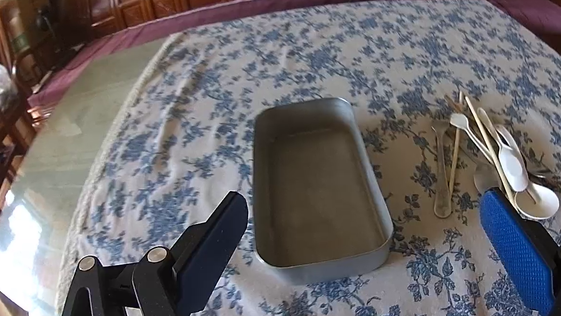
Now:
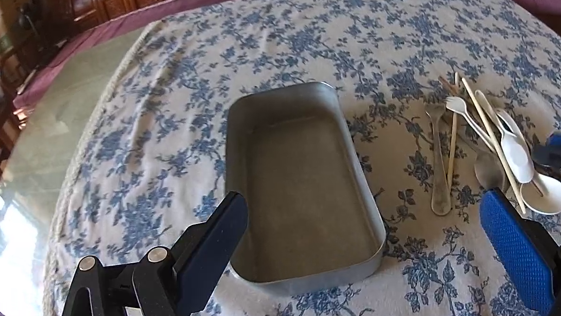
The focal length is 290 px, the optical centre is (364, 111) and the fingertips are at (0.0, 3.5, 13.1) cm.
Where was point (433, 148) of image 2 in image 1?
[437, 159]
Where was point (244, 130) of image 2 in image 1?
[267, 139]
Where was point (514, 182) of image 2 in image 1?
[509, 190]
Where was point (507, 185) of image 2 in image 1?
[504, 192]
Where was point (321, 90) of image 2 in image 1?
[338, 105]
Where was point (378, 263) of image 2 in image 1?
[385, 257]
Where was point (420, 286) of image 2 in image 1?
[422, 278]
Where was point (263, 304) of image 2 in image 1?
[281, 291]
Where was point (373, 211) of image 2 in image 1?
[383, 211]
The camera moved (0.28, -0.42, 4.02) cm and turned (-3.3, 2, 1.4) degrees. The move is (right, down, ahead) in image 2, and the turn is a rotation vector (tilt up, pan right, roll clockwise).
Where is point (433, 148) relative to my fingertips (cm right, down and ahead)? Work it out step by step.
In image 1: (437, 159)
Lens distortion: small
Without the rotation = (437, 159) rotated by (3.3, -2, -1.4) degrees = (427, 140)
Parallax in y = 140 - 148 = -8 px, too small to triangulate
Depth by eye ~ 32.2 cm
Right of the camera ~ 7.8 cm
Down from the camera ~ 4.3 cm
Offset = (right, down, depth) - fingertips = (7.8, 4.3, 32.2) - (0.0, 3.5, 13.1) = (7.8, 0.8, 19.1) cm
Between the fingers? no
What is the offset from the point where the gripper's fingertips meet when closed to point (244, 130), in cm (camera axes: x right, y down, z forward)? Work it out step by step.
In image 1: (267, 139)
Lens distortion: too large to triangulate
Depth by eye ~ 32.3 cm
Right of the camera ~ -14.3 cm
Down from the camera ~ 2.3 cm
Offset = (right, down, depth) - fingertips = (-14.3, 2.3, 32.3) - (0.0, 3.5, 13.1) = (-14.3, -1.2, 19.2) cm
Between the fingers? no
